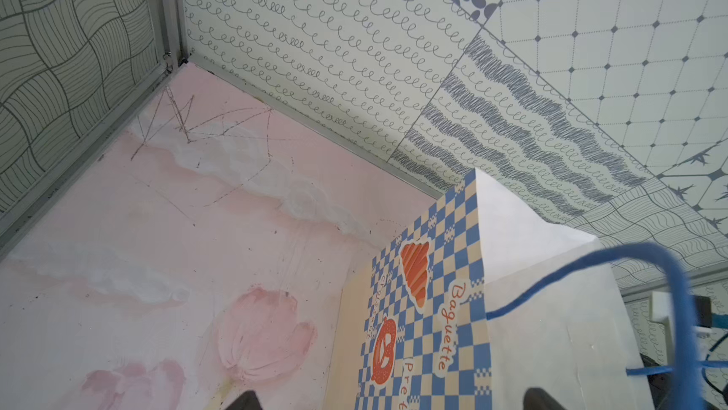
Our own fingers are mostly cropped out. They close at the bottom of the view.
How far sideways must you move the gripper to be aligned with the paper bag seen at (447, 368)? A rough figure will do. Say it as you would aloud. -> three centimetres to the right
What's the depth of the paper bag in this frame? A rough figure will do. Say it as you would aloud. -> eighteen centimetres
